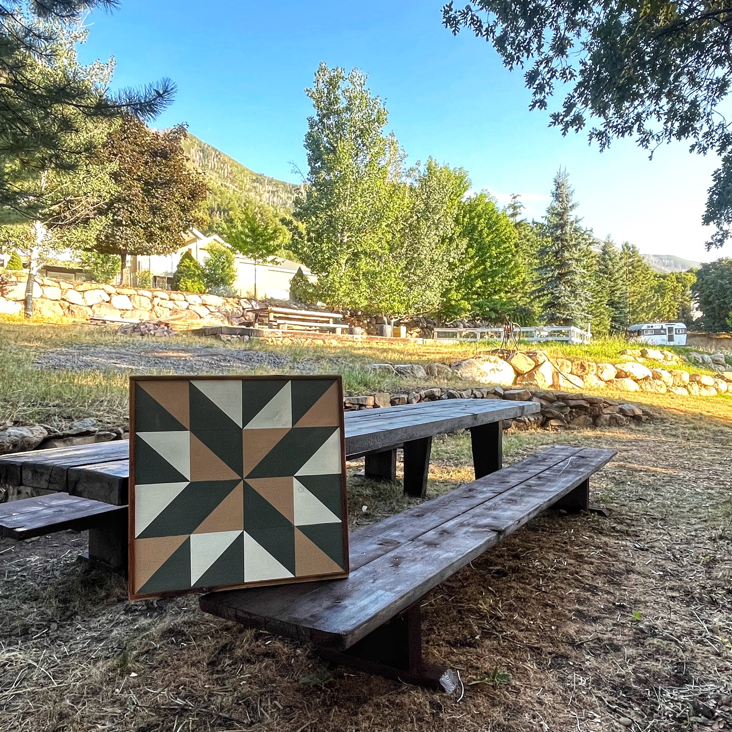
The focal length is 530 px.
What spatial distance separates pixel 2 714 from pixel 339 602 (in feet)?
3.62

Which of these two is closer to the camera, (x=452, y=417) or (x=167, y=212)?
(x=452, y=417)

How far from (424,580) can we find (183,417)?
0.75m

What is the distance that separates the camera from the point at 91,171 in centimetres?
1372

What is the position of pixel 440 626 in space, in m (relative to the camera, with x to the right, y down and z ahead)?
(0.28, 0.99, 2.01)

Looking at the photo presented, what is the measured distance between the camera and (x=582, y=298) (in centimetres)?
2028

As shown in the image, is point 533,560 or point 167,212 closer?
point 533,560

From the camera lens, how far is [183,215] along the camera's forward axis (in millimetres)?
20312

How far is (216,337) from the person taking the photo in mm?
11095

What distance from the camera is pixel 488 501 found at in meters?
2.28

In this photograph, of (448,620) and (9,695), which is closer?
(9,695)

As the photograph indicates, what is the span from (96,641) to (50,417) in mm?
2253

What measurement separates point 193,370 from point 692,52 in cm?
607

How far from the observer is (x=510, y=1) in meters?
4.89

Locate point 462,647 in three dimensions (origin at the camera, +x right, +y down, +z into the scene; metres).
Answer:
(0.34, 0.99, 1.86)

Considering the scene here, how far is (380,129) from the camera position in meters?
17.6

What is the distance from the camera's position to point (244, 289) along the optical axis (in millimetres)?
31643

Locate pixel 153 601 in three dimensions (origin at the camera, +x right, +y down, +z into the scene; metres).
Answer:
(-0.90, 0.99, 2.25)

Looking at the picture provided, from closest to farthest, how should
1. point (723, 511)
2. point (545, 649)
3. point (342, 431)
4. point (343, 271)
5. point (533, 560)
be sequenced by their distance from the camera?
point (342, 431), point (545, 649), point (533, 560), point (723, 511), point (343, 271)

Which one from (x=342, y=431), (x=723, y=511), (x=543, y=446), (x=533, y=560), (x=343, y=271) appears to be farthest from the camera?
(x=343, y=271)

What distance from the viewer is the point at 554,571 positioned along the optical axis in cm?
252

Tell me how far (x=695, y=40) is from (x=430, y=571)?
5.58 metres

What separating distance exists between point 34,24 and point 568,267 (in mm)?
18884
